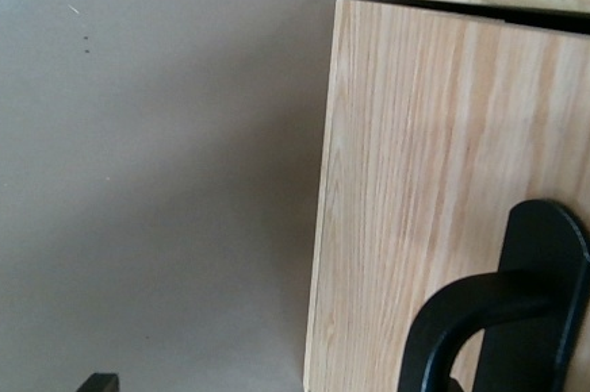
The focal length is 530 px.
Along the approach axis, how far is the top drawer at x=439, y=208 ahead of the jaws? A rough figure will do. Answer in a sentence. The axial distance from the jaws to the top drawer at x=439, y=208 is 6 cm.
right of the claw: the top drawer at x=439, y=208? Yes
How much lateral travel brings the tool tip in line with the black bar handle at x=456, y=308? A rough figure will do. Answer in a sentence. To line the gripper up with the black bar handle at x=456, y=308, it needs to move 5 cm right.
